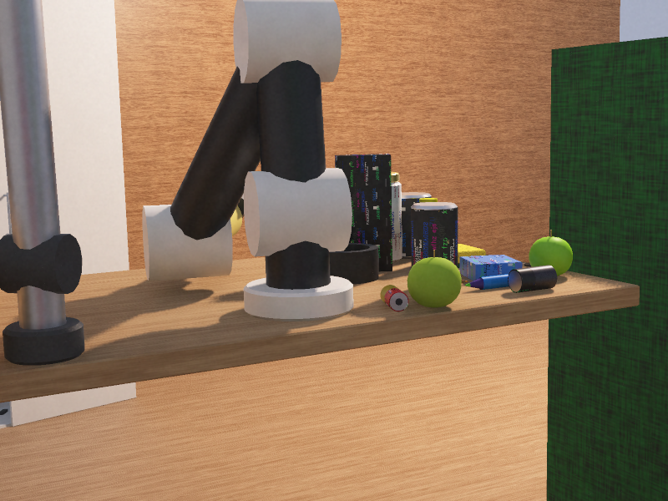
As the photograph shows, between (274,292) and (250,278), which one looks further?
(250,278)

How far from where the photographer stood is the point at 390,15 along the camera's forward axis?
15.798 feet

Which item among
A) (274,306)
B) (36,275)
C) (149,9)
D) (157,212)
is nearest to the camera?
(36,275)

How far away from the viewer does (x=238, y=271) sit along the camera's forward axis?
4.926ft

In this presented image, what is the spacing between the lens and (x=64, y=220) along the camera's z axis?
3.00m

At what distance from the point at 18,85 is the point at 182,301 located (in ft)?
1.42

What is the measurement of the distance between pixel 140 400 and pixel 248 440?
59.3 cm

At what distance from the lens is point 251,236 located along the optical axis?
1167 mm

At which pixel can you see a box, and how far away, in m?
(370, 201), 1.454 m

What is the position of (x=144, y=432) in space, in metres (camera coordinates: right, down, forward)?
(-0.591, 0.567, 2.878)

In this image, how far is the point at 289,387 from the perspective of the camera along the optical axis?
3.31 metres

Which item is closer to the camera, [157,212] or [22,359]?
[22,359]

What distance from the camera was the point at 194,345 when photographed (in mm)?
1022

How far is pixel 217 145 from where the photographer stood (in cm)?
121.5

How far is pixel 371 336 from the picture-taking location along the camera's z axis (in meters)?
1.11

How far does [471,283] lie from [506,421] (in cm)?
172.0

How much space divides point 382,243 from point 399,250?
9.4cm

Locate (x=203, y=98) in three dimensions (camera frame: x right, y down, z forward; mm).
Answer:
(-587, -681, 4139)
